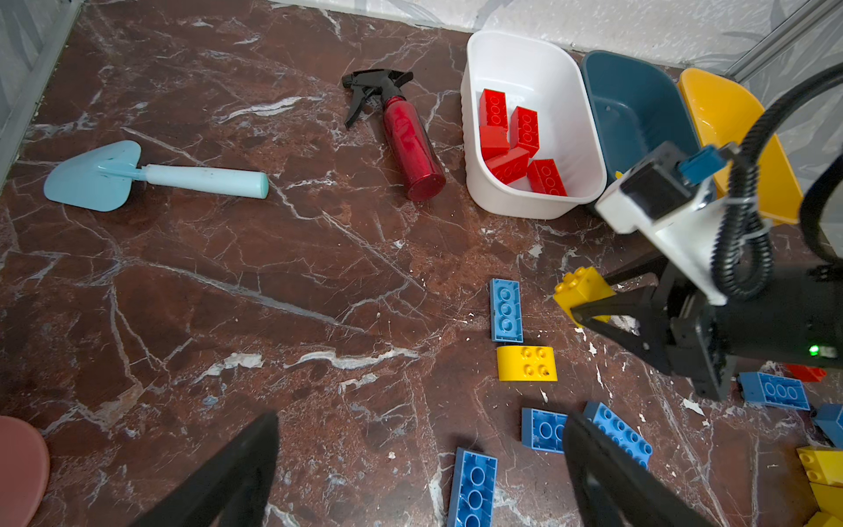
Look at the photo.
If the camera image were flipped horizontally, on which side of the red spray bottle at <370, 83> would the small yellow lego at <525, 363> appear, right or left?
left
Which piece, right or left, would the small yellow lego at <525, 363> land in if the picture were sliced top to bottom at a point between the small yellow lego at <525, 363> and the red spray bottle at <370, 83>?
right
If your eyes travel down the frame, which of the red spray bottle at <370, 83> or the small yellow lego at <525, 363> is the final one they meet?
the small yellow lego
